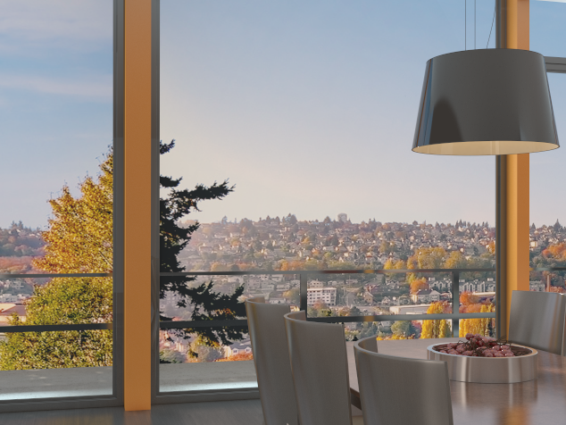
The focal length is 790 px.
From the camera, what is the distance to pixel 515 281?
6385 millimetres

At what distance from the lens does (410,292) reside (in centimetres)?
634

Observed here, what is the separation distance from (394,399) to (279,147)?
4242 millimetres

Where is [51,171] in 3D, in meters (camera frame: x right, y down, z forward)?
(-1.65, -0.29, 5.67)

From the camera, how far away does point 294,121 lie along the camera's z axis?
6124mm

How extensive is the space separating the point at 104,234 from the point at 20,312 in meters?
0.80

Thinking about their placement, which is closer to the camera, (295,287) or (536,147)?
(536,147)

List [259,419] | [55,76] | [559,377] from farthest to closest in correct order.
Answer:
[55,76] → [259,419] → [559,377]

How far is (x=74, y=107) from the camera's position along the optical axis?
5716 mm

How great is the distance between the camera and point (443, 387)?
1896 mm

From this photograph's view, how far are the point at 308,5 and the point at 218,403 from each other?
3104mm

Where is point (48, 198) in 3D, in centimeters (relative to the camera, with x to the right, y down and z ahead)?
(-167, -10, 566)

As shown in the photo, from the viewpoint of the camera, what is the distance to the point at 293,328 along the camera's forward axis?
2771mm

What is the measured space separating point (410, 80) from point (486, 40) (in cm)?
77

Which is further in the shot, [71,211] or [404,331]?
[404,331]

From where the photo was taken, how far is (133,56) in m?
5.64

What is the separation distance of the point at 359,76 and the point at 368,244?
1327mm

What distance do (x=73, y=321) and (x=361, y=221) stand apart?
231 centimetres

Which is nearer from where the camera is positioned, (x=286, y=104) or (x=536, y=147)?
(x=536, y=147)

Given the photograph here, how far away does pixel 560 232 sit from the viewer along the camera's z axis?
669 centimetres

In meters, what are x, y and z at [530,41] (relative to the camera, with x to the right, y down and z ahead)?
(2.08, -1.43, 6.66)

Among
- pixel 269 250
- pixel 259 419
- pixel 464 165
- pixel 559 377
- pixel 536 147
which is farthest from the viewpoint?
pixel 464 165

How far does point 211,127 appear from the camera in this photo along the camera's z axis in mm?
5962
